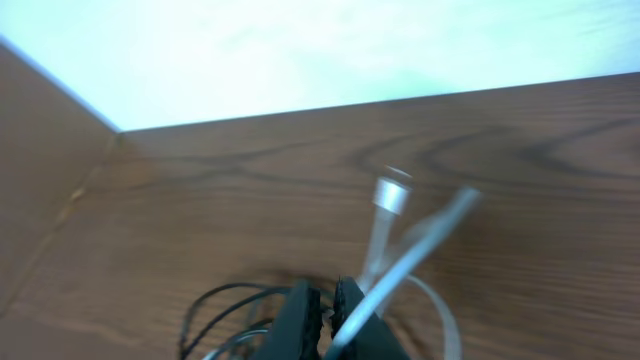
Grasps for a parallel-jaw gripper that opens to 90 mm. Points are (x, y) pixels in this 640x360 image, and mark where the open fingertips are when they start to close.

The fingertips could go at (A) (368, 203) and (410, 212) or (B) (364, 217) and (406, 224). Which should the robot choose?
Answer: A

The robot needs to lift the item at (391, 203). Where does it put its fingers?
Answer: [[379, 221], [402, 176]]

